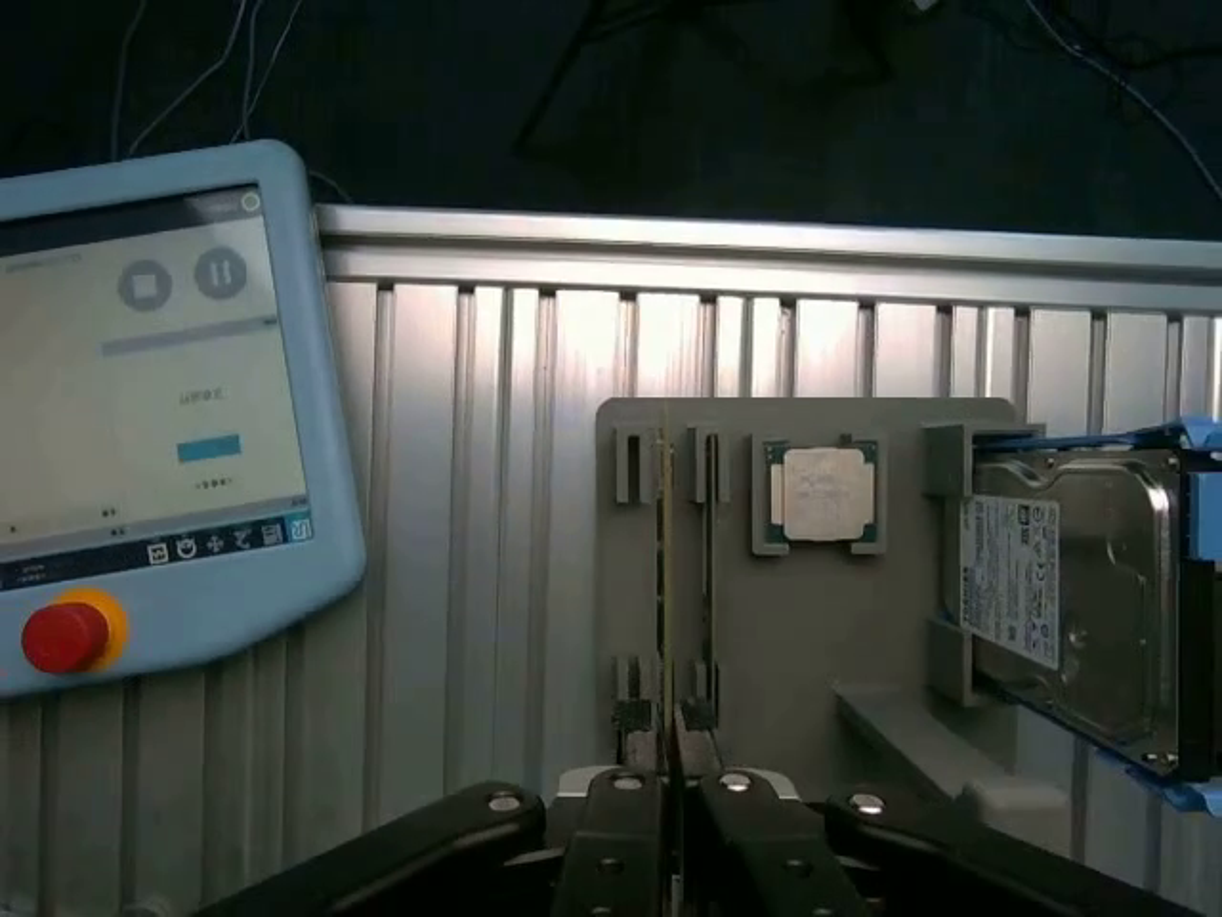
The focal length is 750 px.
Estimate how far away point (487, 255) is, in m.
0.370
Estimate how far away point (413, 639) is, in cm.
36.6
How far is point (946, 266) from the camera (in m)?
0.377
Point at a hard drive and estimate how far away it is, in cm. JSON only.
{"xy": [1089, 600], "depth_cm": 25.5}
